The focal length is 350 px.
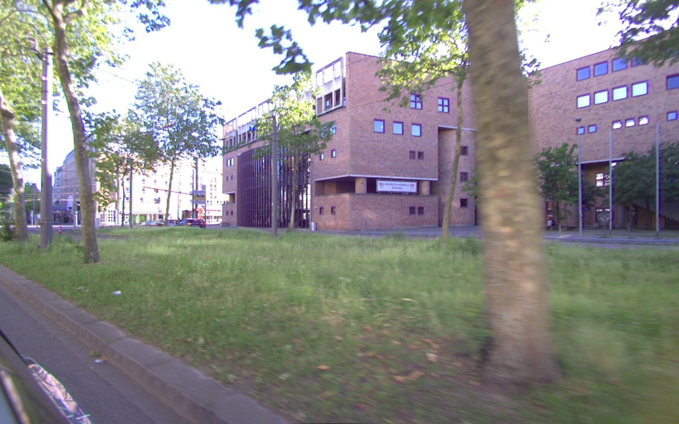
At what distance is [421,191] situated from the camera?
43.7 meters

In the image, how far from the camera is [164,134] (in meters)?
32.4

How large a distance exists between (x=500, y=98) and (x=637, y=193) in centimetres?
3612

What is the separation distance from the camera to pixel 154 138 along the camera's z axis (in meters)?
32.2

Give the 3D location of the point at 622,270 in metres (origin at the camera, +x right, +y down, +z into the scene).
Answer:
(6.72, 1.34, 8.22)

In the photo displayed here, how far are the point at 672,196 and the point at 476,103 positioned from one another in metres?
41.2

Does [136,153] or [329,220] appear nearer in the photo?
[136,153]

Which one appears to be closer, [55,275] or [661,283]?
[661,283]

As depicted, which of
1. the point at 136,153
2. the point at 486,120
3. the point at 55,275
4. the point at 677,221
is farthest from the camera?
the point at 677,221

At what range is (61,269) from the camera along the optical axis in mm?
8156

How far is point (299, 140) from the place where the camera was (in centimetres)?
2246

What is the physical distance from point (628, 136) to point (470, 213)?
18.6 m

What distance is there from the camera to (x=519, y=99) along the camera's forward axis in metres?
2.37

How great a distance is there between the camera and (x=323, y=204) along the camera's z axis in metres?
43.3

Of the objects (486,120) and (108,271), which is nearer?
(486,120)

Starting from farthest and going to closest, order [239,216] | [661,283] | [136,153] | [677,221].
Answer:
1. [239,216]
2. [677,221]
3. [136,153]
4. [661,283]

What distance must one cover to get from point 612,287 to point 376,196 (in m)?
34.7

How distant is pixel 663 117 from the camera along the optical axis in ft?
123

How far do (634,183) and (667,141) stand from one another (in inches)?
516

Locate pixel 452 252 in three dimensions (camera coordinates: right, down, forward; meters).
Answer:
(4.03, 1.38, 12.05)

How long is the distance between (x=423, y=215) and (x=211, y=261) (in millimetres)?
37772

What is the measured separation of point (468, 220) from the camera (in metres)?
45.5

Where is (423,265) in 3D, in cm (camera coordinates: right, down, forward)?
(232, 139, 911)
